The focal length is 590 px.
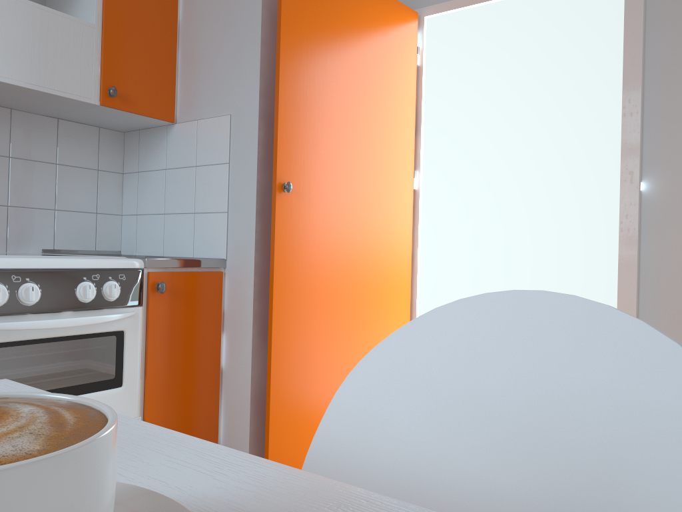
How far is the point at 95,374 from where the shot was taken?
5.96 ft

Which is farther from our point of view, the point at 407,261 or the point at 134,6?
the point at 407,261

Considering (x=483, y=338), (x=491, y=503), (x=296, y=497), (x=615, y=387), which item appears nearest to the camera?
(x=296, y=497)

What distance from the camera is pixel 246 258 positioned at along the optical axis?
2.18 m

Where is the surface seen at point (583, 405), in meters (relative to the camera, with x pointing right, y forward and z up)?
(0.17, 0.38, -0.10)

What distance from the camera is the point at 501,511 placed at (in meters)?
0.41

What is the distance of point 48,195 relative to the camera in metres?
2.37

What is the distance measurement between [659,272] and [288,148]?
1.44 m

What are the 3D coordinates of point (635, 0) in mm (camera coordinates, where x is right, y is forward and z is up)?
(1177, 2228, 939)

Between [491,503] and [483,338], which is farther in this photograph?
[483,338]

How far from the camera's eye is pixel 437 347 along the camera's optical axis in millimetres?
512

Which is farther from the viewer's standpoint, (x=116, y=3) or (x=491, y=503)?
(x=116, y=3)

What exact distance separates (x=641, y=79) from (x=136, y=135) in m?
2.05

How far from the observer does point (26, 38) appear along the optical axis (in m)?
1.95

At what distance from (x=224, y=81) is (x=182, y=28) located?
36cm

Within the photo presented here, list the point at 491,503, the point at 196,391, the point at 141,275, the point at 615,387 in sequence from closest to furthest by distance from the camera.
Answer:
the point at 615,387
the point at 491,503
the point at 141,275
the point at 196,391

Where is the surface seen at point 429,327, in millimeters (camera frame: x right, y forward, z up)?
(95, 527, -69)

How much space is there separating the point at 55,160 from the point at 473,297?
7.50ft

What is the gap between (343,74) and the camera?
2.35 meters

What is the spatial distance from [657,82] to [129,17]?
6.56 ft

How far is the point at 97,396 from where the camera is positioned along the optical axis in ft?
5.96

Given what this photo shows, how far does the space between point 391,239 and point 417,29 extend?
0.99 m

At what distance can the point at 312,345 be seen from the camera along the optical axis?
2238mm
